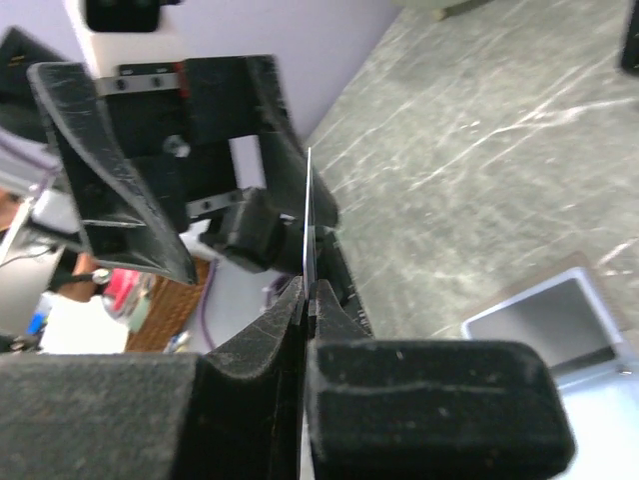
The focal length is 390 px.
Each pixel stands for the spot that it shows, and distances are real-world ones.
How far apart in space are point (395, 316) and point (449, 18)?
1.264ft

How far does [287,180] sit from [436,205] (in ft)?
0.654

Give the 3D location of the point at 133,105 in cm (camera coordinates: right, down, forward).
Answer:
(-10.7, -7.3, 21.5)

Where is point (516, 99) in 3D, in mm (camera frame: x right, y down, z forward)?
(178, -129, 365)

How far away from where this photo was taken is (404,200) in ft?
1.439

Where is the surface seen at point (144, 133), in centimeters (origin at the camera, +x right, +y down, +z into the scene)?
(-10.3, -5.8, 22.0)

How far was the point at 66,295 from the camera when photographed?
131.5cm

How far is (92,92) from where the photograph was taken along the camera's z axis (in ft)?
0.619

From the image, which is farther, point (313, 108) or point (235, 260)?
point (313, 108)

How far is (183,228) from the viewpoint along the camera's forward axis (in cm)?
23.3

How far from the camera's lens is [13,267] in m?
0.831

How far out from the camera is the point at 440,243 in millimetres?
374

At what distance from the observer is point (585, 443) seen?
0.737ft

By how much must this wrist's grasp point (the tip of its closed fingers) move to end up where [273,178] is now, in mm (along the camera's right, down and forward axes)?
(-33, -56, 111)

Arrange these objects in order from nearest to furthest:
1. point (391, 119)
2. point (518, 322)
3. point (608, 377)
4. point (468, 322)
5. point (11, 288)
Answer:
point (608, 377), point (518, 322), point (468, 322), point (391, 119), point (11, 288)

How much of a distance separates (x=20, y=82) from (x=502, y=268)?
0.342 meters

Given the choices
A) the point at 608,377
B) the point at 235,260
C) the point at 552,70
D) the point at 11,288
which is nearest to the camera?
the point at 608,377

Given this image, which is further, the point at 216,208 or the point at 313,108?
the point at 313,108

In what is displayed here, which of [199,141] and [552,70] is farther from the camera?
[552,70]

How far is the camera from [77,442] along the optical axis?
0.095 feet

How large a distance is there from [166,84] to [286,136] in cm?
7.4

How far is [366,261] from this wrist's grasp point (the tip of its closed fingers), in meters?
0.306

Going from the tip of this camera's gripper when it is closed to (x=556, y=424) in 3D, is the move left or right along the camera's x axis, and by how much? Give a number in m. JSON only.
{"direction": "right", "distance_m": 0.021}

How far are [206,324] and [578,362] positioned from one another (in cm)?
65.3

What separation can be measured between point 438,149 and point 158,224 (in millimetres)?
330

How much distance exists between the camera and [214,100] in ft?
0.764

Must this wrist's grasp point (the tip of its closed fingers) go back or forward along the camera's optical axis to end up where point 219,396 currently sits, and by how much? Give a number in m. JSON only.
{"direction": "back", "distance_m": 0.113}
